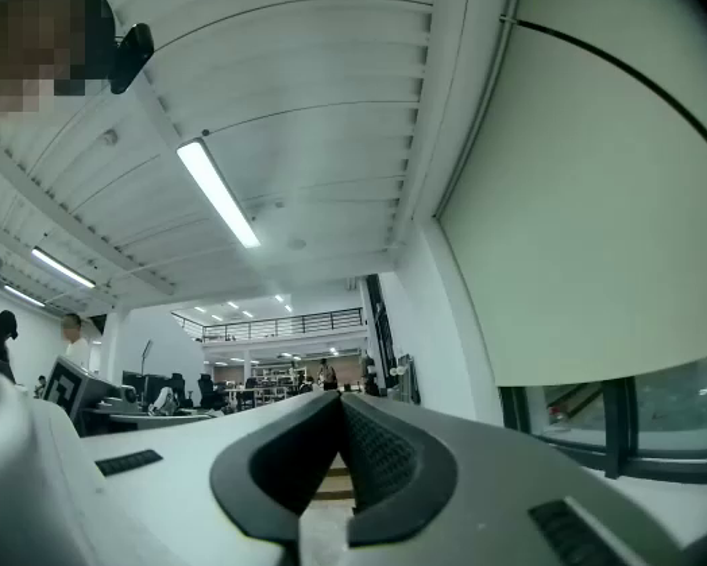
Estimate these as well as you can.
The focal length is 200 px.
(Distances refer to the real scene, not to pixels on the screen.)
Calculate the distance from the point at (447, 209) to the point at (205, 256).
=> 2.84 meters
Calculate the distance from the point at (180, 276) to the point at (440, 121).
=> 3.70 meters
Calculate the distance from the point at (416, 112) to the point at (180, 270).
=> 3.37 meters
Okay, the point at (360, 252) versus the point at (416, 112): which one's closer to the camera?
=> The point at (416, 112)
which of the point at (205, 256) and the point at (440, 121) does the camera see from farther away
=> The point at (205, 256)
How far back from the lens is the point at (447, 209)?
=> 1.71 meters
